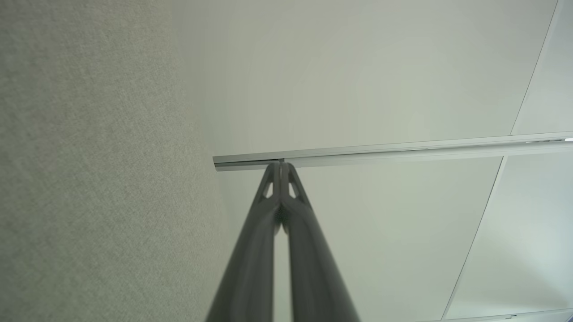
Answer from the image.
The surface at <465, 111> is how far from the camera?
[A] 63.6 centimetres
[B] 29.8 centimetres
A
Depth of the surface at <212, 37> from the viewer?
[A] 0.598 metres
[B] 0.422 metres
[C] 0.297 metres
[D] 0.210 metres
A
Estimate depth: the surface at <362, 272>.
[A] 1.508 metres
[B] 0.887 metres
B
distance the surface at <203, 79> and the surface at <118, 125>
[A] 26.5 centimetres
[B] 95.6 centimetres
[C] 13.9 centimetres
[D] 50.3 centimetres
D
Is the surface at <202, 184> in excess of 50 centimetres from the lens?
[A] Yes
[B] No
B
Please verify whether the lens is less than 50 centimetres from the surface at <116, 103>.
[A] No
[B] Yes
B
